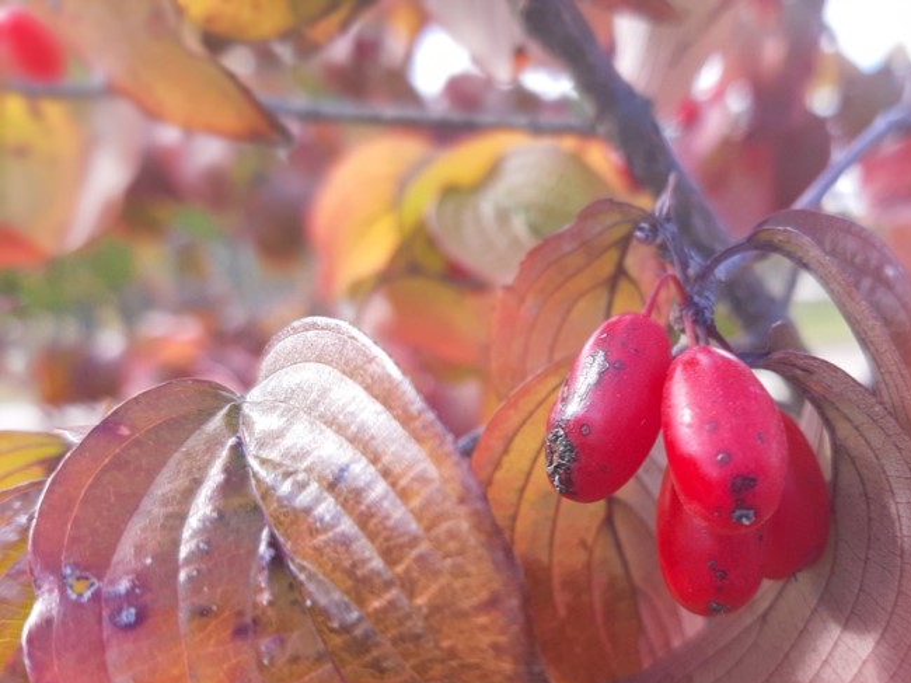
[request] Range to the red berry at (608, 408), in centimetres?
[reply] About 10.8 centimetres.
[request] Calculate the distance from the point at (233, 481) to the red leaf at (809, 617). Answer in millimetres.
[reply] About 48 millimetres.
